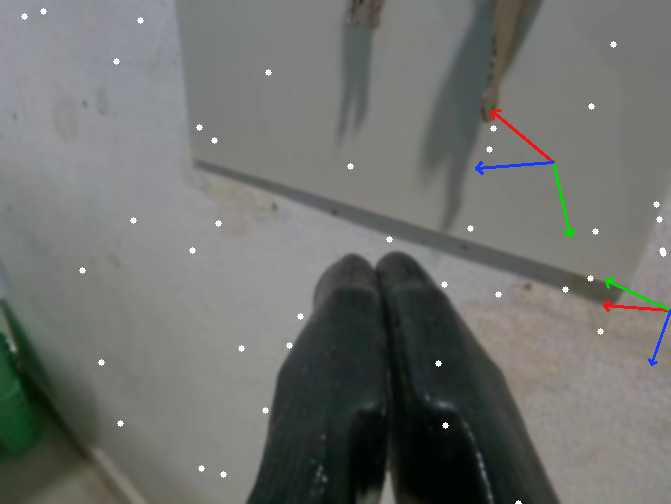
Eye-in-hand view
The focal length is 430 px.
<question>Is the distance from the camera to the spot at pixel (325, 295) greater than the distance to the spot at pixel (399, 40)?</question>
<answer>nope</answer>
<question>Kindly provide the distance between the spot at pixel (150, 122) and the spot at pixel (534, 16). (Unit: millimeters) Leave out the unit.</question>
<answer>327</answer>
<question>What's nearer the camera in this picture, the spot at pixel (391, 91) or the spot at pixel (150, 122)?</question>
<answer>spot at pixel (391, 91)</answer>
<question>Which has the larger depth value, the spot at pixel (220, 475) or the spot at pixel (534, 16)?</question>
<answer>spot at pixel (220, 475)</answer>
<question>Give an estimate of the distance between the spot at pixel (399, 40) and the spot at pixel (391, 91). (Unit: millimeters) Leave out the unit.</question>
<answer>24</answer>
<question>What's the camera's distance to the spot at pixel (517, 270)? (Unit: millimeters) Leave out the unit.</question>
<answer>208</answer>
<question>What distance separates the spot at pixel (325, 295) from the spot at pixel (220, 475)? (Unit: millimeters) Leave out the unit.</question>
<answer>587</answer>
